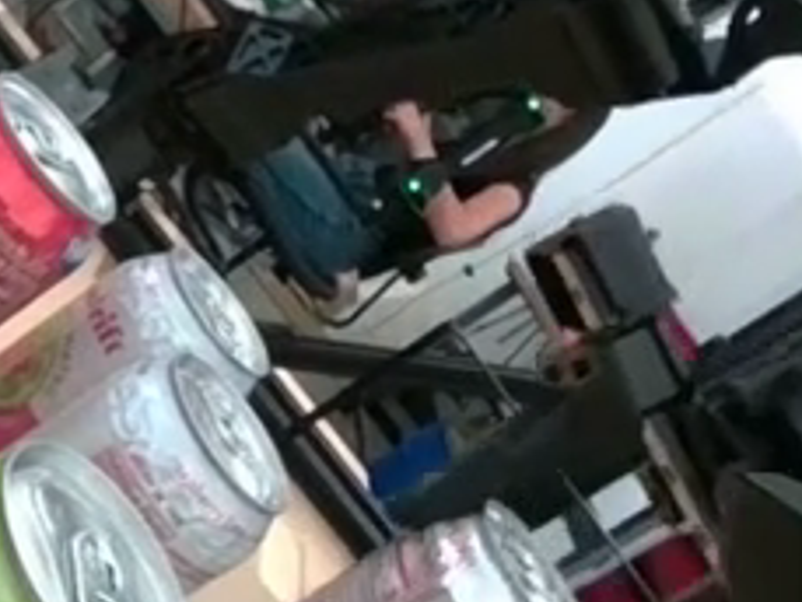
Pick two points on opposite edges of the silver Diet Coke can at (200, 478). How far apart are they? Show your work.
Real span ≈ 6.2 cm
Edge pixels: (108, 382), (261, 541)
Apparent span = √((261 − 108)² + (541 − 382)²) = 221 px
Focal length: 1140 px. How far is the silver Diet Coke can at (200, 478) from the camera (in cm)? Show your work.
Depth = focal length × real span ÷ apparent span = 1140 × 6.2 ÷ 221 = 32.0 cm
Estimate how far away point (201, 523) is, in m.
0.306
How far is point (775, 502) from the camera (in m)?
0.099
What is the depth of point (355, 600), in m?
0.328
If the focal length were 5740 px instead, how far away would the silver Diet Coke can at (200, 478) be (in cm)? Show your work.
Depth = focal length × real span ÷ apparent span = 5740 × 6.2 ÷ 221 = 161.0 cm
